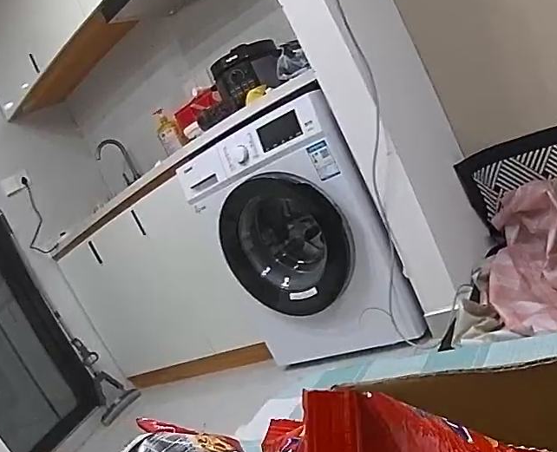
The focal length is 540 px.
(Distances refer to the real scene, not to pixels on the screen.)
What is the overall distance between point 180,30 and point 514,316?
1916mm

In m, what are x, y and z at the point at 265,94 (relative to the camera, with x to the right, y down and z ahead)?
(-0.057, -0.441, 1.736)

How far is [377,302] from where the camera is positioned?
5.341 feet

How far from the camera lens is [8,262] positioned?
2.49m

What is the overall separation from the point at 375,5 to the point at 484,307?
1056mm

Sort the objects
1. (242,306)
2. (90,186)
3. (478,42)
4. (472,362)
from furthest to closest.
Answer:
(90,186)
(242,306)
(478,42)
(472,362)

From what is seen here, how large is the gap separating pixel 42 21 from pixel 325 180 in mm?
1686

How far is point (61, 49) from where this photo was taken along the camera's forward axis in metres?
2.22

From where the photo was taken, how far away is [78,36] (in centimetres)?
218.8

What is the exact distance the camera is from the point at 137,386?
9.022 feet

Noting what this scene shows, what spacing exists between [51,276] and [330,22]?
6.403 ft

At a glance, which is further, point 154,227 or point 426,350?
point 154,227

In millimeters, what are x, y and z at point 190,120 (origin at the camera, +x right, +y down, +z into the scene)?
(-386, -468, 2259)

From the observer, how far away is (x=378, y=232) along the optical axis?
1572 mm

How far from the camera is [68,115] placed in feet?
9.59

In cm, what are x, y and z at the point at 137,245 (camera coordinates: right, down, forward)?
(-61.3, 6.1, 227.4)

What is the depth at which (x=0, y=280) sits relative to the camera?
246.8 cm

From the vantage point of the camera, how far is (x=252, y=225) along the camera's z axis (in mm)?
1800

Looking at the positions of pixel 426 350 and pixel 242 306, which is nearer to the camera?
pixel 426 350

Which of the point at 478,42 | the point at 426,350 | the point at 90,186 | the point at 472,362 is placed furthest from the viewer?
the point at 90,186

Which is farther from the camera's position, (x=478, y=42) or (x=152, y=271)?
(x=152, y=271)

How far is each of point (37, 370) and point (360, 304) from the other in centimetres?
176.8

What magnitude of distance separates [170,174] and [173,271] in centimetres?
43.3
